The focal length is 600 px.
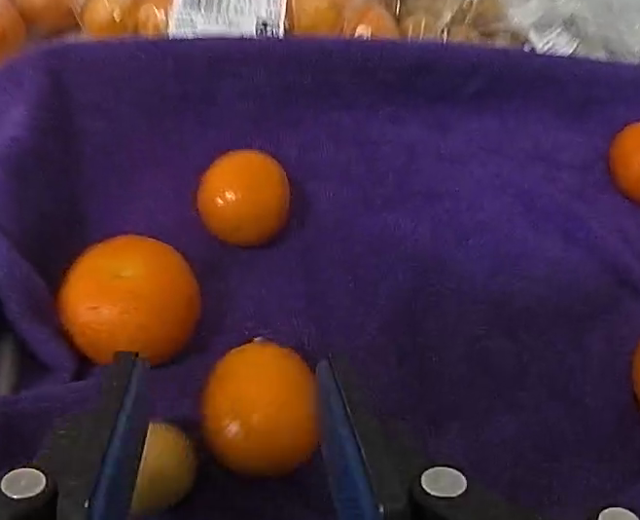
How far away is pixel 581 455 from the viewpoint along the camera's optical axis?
0.572 feet

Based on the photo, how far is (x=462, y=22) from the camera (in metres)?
0.287

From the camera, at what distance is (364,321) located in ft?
0.639

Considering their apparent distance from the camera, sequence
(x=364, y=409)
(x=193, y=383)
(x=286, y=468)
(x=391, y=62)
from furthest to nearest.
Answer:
1. (x=391, y=62)
2. (x=193, y=383)
3. (x=286, y=468)
4. (x=364, y=409)

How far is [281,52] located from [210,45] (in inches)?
1.17

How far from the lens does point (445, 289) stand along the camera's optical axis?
20.8cm

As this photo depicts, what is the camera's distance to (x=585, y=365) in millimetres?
196

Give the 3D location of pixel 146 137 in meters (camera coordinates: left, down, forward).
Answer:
(0.068, -0.048, 0.224)

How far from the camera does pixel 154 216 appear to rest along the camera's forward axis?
20.7 centimetres

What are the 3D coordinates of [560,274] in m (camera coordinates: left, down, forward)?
(-0.095, 0.007, 0.221)

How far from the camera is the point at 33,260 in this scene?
6.38 inches

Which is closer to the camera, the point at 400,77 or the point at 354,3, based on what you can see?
the point at 400,77

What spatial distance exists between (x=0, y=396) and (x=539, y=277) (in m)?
0.187

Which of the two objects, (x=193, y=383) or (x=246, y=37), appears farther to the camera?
(x=246, y=37)

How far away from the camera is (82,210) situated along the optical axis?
199mm

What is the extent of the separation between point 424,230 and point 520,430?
84 millimetres

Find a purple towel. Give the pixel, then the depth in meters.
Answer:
(437, 204), 0.234 meters

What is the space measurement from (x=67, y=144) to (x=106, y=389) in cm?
13.6
